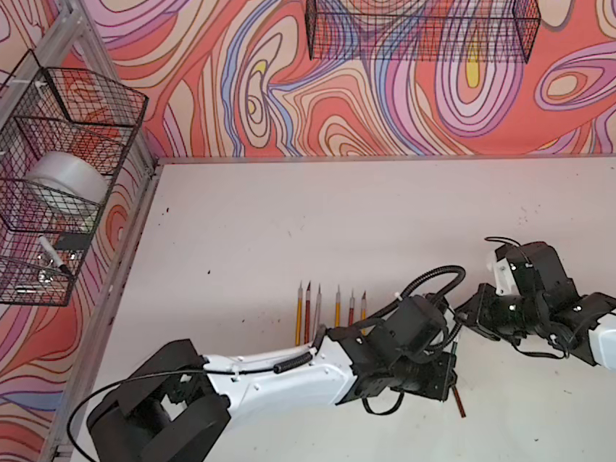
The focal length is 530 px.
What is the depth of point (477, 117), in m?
1.187
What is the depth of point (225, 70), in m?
1.094
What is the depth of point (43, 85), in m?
0.832
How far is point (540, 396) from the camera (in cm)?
88.6
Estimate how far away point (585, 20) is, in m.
1.018
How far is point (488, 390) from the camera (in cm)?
89.6
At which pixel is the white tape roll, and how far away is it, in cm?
(64, 178), 75.7 cm
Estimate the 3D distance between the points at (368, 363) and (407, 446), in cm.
30.4
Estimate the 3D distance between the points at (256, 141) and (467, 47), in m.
0.515
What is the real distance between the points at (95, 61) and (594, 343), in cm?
100.5
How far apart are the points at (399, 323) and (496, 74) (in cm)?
65.0
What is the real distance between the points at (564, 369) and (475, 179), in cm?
49.0
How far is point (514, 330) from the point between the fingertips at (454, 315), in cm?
13.7
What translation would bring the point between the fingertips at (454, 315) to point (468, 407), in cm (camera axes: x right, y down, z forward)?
2.6, 15.6, 1.4
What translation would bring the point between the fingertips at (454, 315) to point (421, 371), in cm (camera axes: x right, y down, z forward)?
-6.5, 4.9, -14.6
